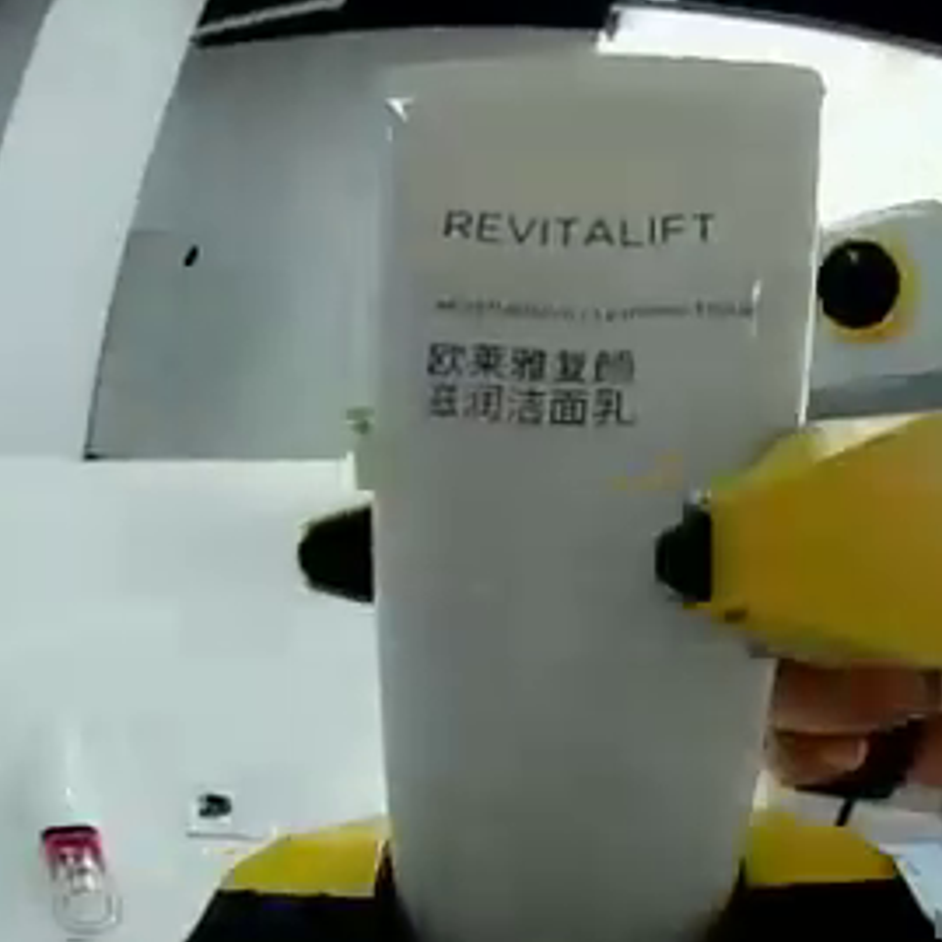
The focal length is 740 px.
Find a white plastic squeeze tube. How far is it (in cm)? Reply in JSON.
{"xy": [604, 222], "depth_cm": 6.5}
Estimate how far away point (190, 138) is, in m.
3.11
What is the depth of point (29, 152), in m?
1.95
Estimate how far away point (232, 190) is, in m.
3.03
